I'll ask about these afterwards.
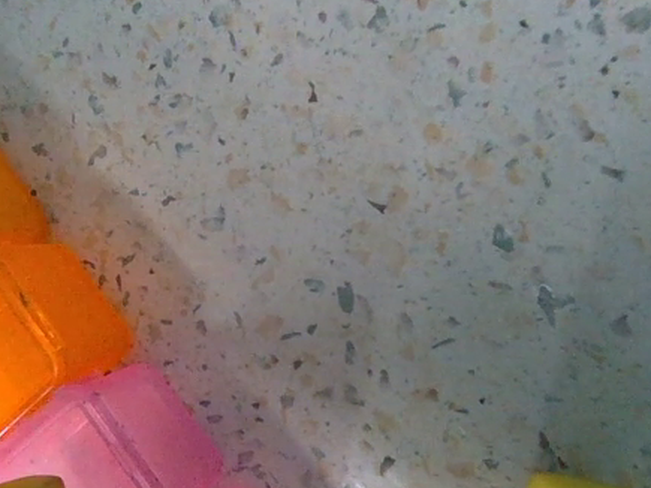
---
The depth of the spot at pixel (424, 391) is 9.7 cm.
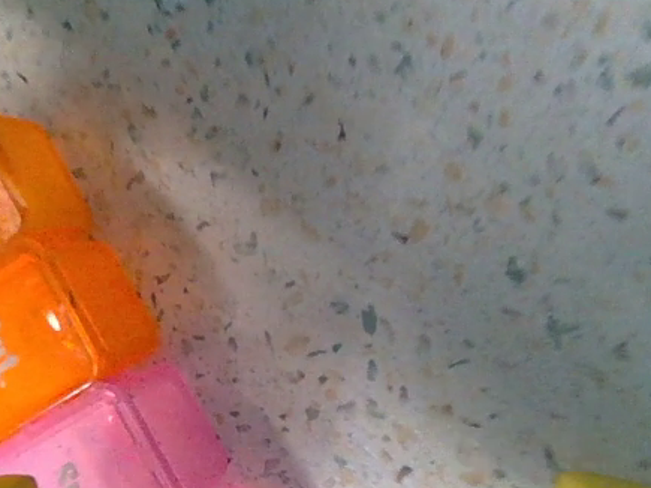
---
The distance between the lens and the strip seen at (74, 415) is 9.9 cm.
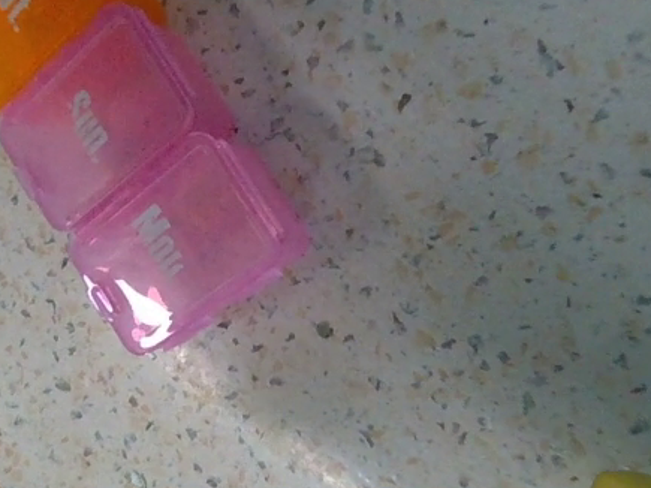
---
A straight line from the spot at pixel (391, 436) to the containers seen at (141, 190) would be 7.0 cm long.
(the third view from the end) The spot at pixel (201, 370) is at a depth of 10.7 cm.
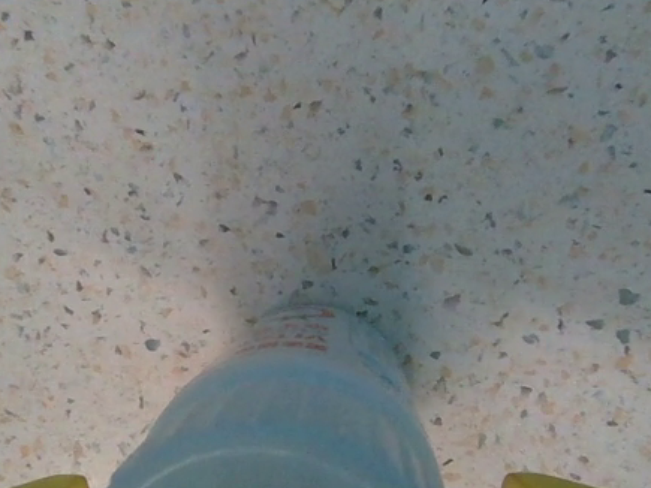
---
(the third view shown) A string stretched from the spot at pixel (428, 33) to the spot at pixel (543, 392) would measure 7.2 cm.
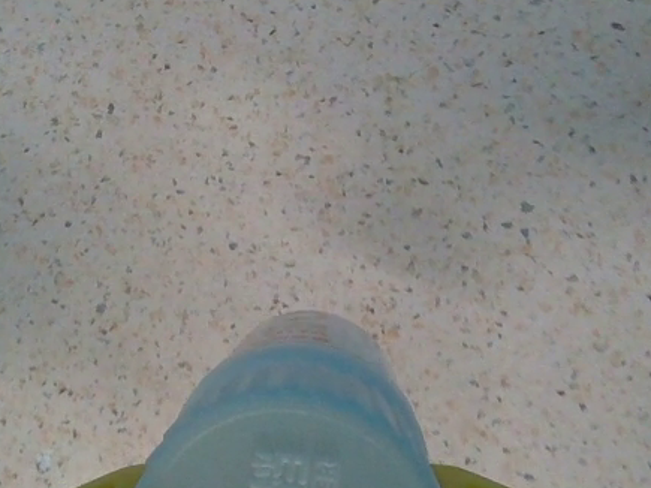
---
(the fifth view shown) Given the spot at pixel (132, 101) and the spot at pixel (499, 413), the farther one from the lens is the spot at pixel (132, 101).
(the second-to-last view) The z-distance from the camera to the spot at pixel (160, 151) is 13.8 cm.
